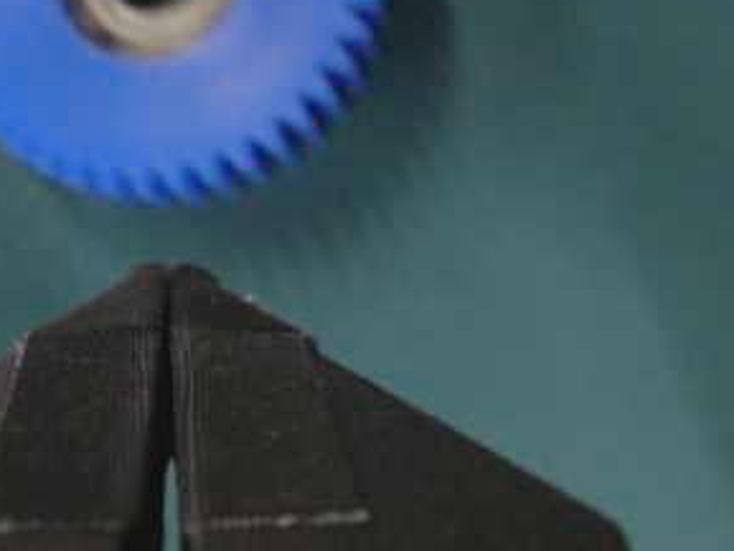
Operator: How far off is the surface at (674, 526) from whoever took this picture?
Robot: about 29.2 centimetres
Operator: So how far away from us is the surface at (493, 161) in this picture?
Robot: about 30.1 centimetres
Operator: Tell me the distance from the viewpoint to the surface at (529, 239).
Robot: about 29.9 centimetres
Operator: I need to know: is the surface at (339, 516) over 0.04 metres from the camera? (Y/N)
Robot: Y
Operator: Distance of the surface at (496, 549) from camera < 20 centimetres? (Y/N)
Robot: Y
